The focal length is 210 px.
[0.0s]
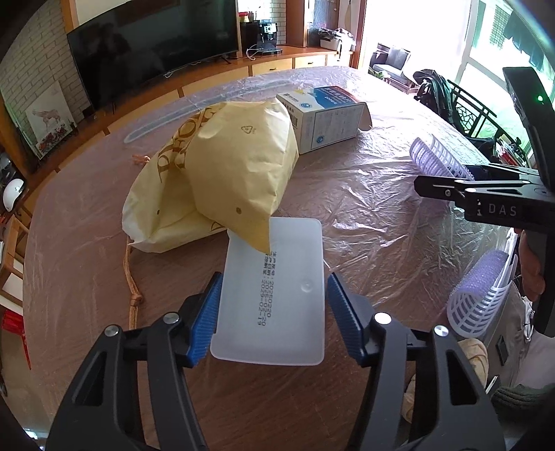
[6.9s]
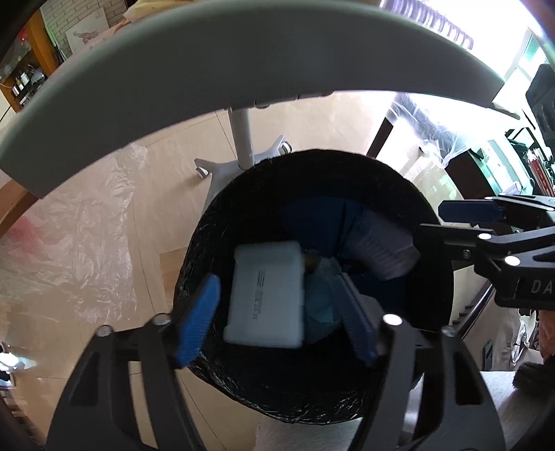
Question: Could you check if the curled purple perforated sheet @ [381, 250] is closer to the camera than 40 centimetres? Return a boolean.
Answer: true

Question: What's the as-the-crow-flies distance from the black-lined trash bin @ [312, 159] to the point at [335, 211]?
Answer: The vector from the black-lined trash bin @ [312, 159] to the point at [335, 211] has a length of 5.7 centimetres.

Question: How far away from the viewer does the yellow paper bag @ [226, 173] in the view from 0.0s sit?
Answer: The depth at the yellow paper bag @ [226, 173] in the view from 0.0s is 9.4 centimetres.

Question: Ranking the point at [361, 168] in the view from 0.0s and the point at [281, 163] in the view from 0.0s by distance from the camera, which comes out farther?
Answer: Of the point at [361, 168] in the view from 0.0s and the point at [281, 163] in the view from 0.0s, the more distant from the viewpoint is the point at [361, 168] in the view from 0.0s.

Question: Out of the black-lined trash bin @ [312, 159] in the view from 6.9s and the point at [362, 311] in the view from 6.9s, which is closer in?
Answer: When the black-lined trash bin @ [312, 159] in the view from 6.9s and the point at [362, 311] in the view from 6.9s are compared by distance to the camera, the closer is the point at [362, 311] in the view from 6.9s.

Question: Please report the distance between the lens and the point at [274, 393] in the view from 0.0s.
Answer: The point at [274, 393] in the view from 0.0s lies at roughly 8.9 centimetres from the camera.

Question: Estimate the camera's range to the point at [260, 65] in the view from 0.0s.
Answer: Seen from the camera, the point at [260, 65] in the view from 0.0s lies at a depth of 133.2 centimetres.

